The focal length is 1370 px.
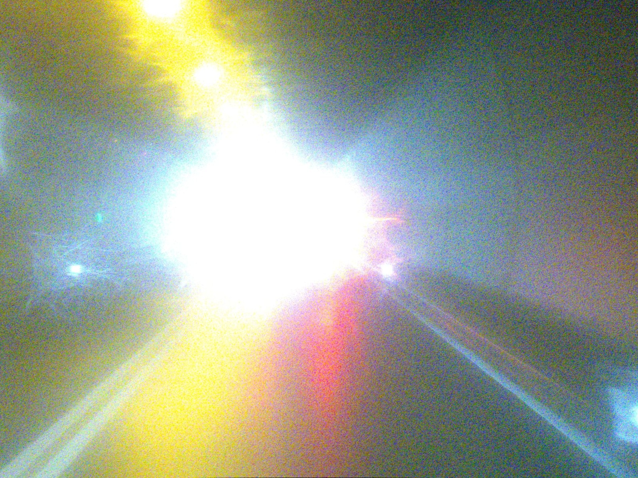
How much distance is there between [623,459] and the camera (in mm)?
8361

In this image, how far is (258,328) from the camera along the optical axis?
2664 centimetres

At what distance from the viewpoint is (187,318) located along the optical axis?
19.0m

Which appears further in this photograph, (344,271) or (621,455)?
(344,271)

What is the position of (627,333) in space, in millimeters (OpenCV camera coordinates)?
(3235, 981, 14376)

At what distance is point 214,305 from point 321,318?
16.9 ft

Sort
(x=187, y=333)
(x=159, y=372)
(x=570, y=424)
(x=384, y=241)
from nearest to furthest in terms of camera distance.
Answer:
(x=570, y=424)
(x=159, y=372)
(x=187, y=333)
(x=384, y=241)

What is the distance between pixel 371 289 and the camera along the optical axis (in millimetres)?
26935

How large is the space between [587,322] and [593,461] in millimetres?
8142

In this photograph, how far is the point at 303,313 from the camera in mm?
26694

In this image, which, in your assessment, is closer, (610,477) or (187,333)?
(610,477)

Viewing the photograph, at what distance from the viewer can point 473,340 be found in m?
15.8

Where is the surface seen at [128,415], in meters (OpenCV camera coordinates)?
(-1.46, 1.34, 10.47)

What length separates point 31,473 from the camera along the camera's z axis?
306 inches

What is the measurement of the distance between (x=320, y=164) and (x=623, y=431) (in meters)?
17.7

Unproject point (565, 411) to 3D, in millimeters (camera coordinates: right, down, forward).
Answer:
(1848, 1285, 10280)

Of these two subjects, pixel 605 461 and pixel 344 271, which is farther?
pixel 344 271

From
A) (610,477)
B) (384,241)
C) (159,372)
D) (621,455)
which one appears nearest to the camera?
(610,477)

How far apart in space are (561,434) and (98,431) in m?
3.22

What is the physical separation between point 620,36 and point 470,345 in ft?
12.5

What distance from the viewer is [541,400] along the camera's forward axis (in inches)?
431

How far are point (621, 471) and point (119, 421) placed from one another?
367 cm

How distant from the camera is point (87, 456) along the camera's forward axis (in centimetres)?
855
